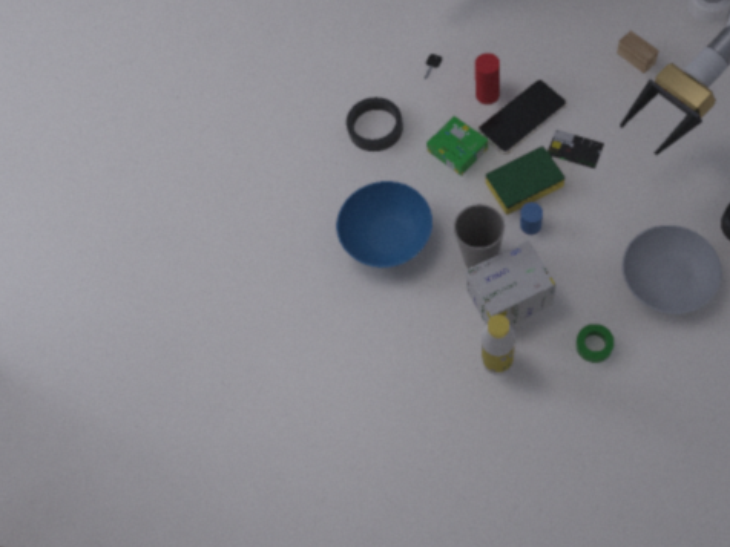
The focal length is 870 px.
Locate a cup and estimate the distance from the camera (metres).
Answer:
(479, 233), 1.362 metres

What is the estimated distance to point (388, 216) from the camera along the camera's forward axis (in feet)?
4.690

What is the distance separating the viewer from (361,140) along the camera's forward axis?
1.476 m

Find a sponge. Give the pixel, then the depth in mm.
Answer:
[525, 180], 1396 mm

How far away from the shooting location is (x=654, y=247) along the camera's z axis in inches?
52.68

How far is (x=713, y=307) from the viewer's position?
50.97 inches

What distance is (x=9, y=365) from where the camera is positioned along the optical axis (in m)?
1.414

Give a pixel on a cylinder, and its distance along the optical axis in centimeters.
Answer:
[486,78], 143.5 centimeters

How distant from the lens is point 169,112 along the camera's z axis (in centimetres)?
158.1

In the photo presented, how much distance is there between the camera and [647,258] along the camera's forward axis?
1.337 m

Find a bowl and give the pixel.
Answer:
[672,268]

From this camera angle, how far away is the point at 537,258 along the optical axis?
1282 mm

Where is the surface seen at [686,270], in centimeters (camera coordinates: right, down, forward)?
(50.2, -0.5, 132.1)
